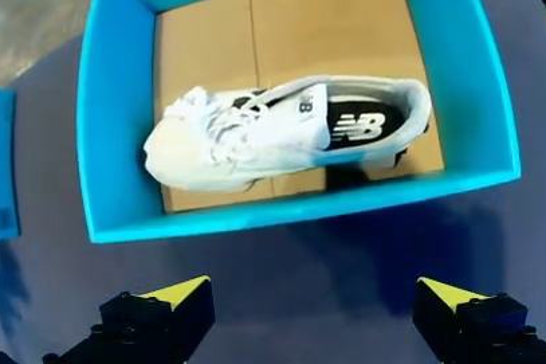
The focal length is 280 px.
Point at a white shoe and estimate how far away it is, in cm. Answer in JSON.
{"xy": [223, 141], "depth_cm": 23.7}
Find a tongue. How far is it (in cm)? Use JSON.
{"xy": [298, 117], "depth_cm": 21.2}
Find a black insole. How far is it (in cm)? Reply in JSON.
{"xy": [357, 124], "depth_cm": 28.1}
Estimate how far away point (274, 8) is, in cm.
31.8
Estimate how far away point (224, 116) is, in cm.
24.4
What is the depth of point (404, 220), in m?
0.33
